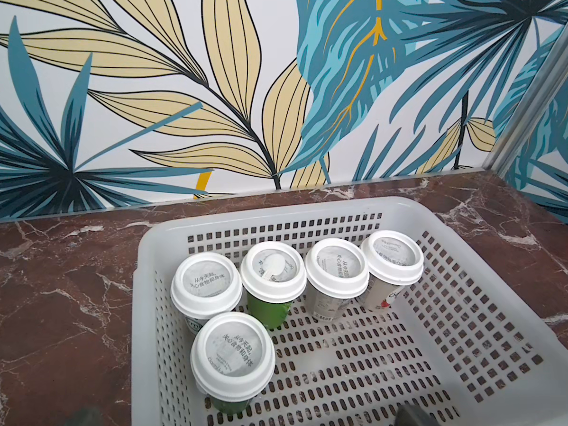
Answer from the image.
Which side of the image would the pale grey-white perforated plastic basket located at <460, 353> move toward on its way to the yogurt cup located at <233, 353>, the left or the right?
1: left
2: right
1
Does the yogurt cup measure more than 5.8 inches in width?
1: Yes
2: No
2
